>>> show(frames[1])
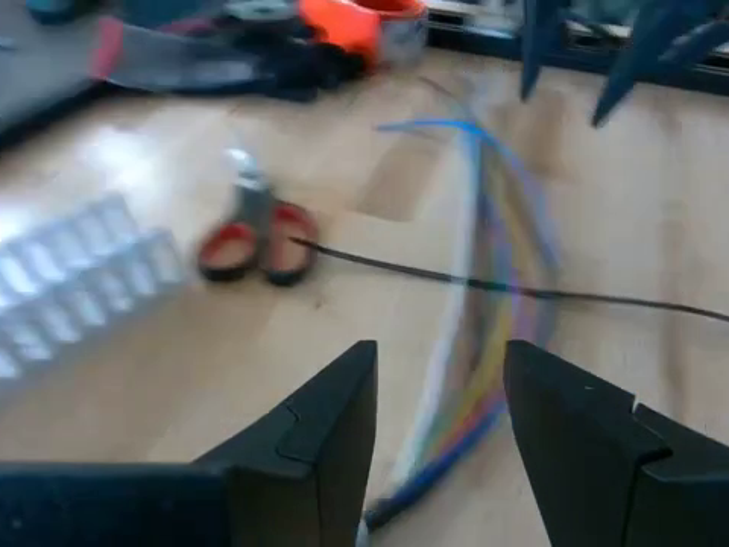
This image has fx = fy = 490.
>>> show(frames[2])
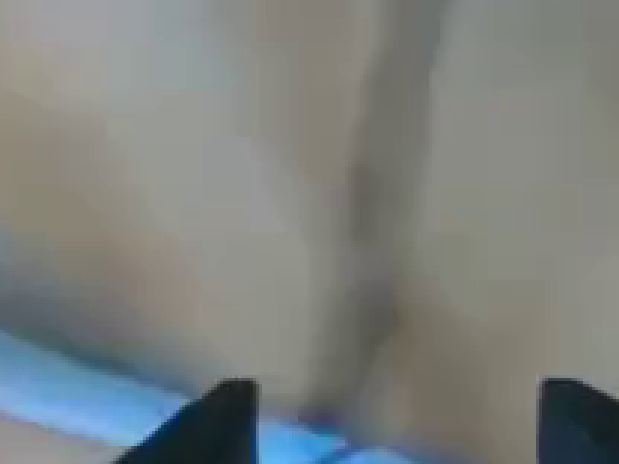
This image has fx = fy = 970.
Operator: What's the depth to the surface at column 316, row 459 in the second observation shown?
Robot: I'd say 0.17 m.
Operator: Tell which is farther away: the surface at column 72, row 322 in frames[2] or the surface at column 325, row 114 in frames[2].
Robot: The surface at column 325, row 114 in frames[2] is deeper.
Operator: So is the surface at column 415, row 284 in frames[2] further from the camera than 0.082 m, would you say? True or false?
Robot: True.
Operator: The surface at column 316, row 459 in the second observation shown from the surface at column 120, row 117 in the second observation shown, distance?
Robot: Close to 0.09 m.
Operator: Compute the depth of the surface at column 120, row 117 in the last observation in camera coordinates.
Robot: 0.22 m from the camera.
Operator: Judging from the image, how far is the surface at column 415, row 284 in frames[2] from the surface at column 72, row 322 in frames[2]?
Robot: Roughly 0.07 m.
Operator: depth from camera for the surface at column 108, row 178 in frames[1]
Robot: Estimated at 0.38 m.
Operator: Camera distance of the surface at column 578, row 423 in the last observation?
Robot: I'd estimate 0.09 m.
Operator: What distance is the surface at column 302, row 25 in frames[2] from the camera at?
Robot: Roughly 0.24 m from the viewpoint.
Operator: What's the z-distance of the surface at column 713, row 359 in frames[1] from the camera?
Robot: Estimated at 0.25 m.
